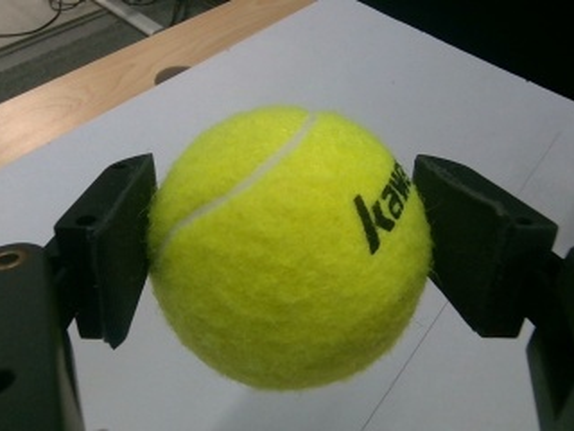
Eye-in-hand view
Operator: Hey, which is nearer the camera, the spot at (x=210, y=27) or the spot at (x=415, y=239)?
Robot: the spot at (x=415, y=239)
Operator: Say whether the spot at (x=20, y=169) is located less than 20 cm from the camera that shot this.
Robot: no
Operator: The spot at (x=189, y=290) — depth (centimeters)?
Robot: 8.5 cm
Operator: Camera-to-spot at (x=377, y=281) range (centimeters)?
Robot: 8.2 cm
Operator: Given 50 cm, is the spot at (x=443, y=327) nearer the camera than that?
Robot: yes
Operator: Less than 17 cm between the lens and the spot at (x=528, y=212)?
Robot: yes
